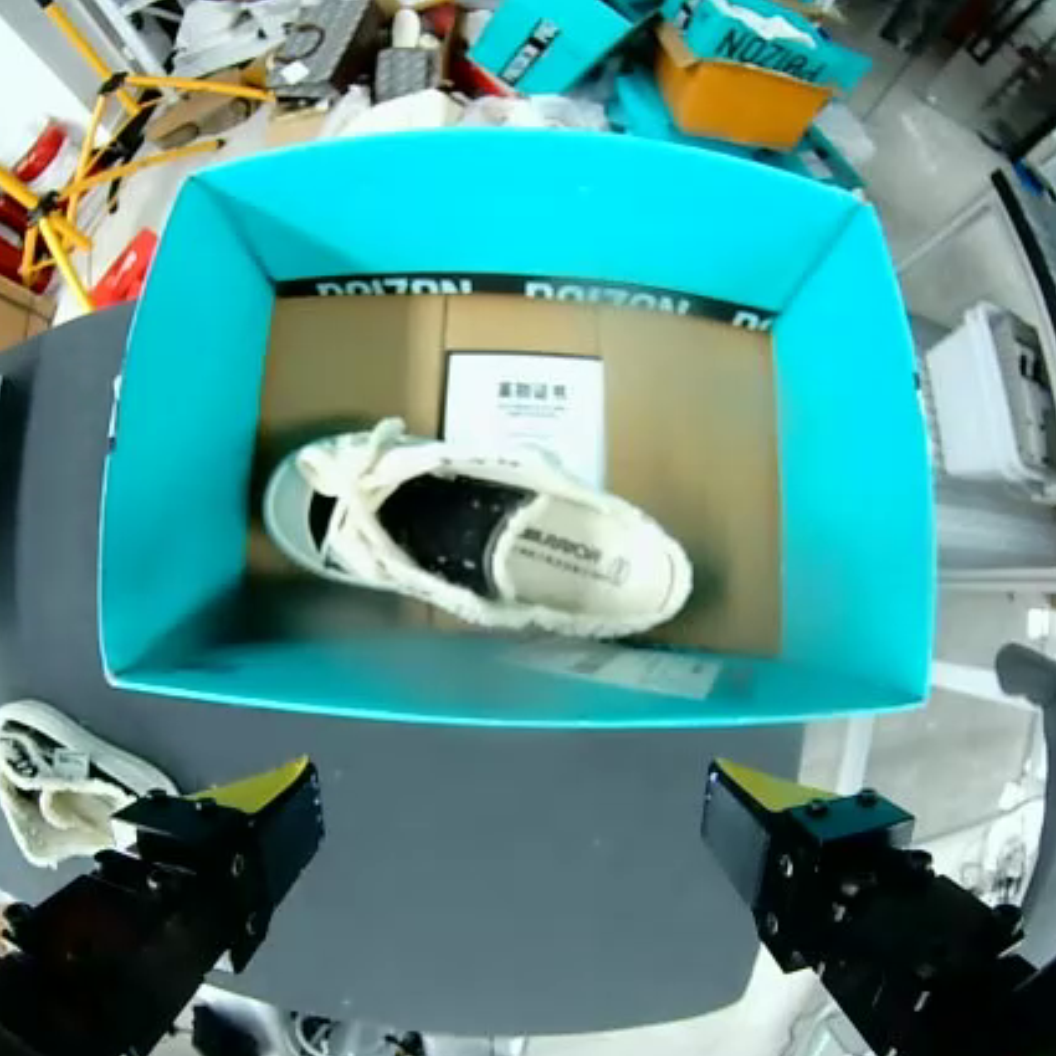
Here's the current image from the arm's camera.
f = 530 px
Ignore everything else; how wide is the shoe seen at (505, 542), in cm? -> around 8.3 centimetres
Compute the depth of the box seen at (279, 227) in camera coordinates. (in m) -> around 0.252 metres
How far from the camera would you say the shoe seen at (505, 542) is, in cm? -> around 25.7 centimetres
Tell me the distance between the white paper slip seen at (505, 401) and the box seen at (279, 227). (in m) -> around 0.199 metres
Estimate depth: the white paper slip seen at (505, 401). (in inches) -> around 13.6 inches
